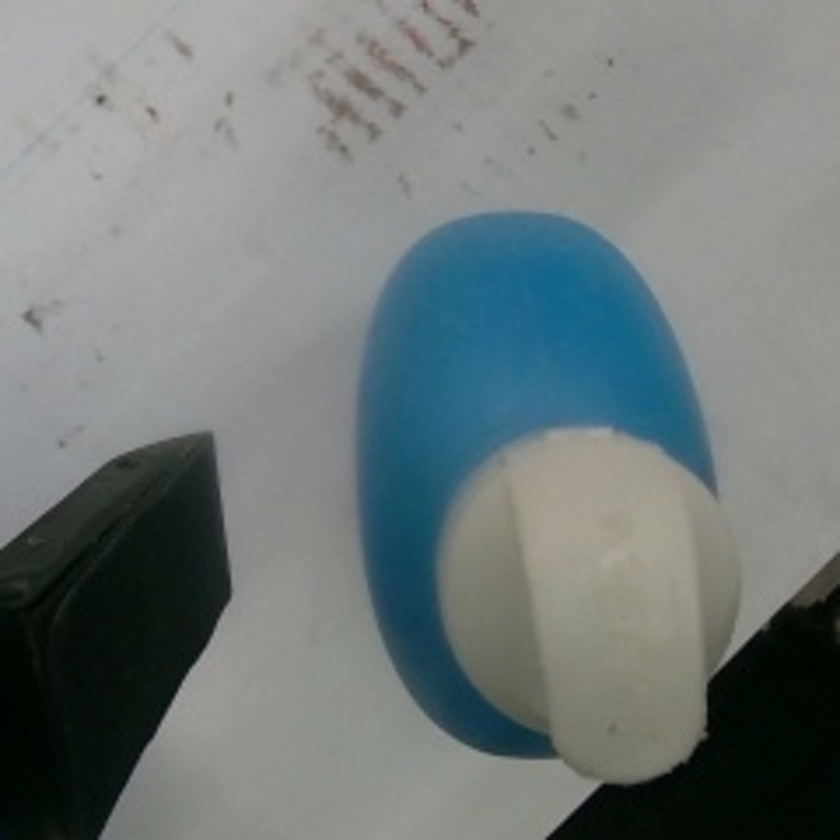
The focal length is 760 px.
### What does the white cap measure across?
0.031 meters

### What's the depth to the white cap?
0.074 meters

